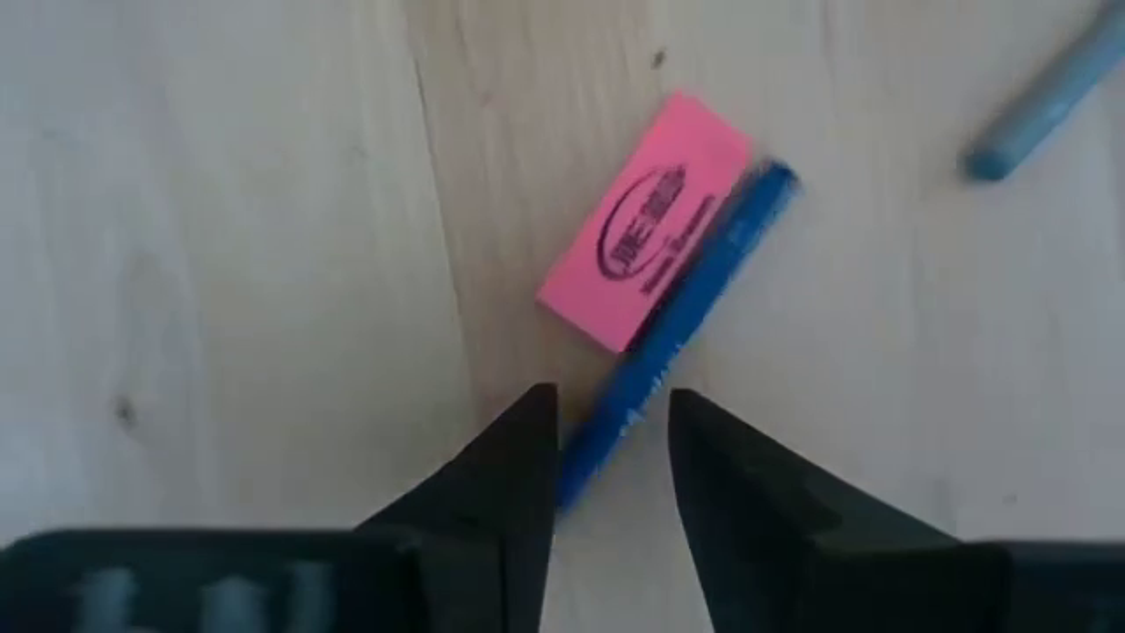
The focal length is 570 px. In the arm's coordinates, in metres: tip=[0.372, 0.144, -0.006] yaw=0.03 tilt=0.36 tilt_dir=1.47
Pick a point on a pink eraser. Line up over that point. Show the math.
Pink eraser: pixel (619, 266)
Where the gripper would land: (615, 412)
Error right in the image ~ 0.001 m
Error up in the image ~ 0.027 m
Image right, in the arm's axes = (cos(yaw), sin(yaw)) = (cos(0.03), sin(0.03)) = (1.000, 0.030)
Image up, in the arm's axes = (-sin(yaw), cos(yaw)) = (-0.030, 1.000)
Move = error right * image right + error up * image up = 0.001 * (1.000, 0.030) + 0.027 * (-0.030, 1.000) = (0.000, 0.027) m
Target = tip + move = (0.372, 0.144) + (0.000, 0.027) = (0.372, 0.171) m
Distance to move = sqrt(0.000**2 + 0.027**2) = 0.027 m
Already lined up (within 0.02 m)? 0.027 >= 0.02, so no
